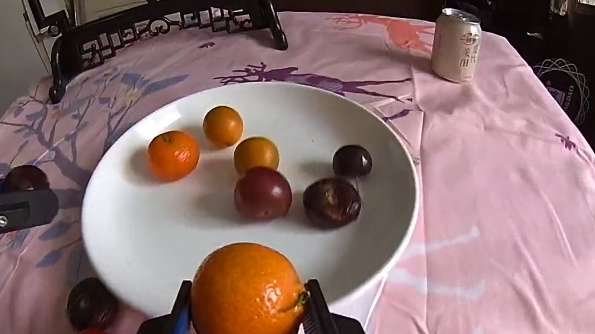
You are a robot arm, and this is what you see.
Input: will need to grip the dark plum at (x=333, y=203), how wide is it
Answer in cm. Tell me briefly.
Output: Something like 3.9 centimetres.
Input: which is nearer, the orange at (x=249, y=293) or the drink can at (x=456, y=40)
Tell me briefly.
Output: Should be the orange.
